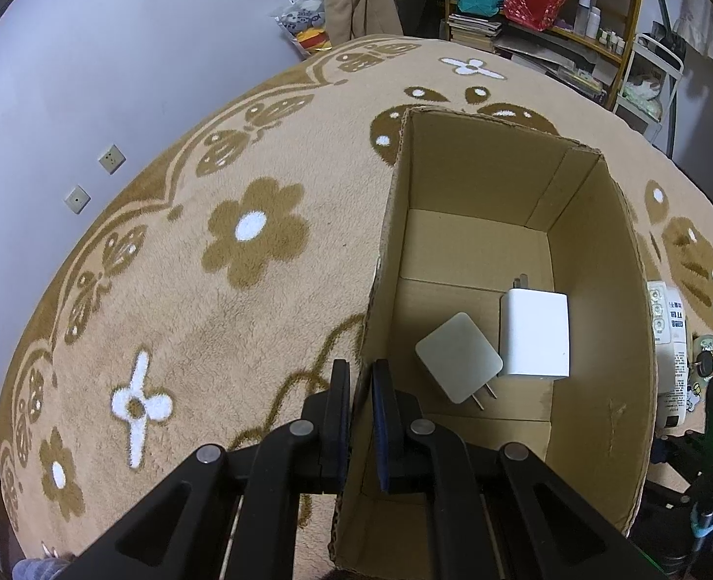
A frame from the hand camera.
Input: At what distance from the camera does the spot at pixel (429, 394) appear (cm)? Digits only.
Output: 19.7
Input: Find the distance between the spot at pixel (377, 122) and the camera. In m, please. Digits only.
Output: 0.312
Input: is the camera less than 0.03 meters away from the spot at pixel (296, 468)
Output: no
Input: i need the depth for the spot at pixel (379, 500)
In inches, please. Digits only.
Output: 6.7
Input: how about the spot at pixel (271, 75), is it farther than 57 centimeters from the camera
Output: yes
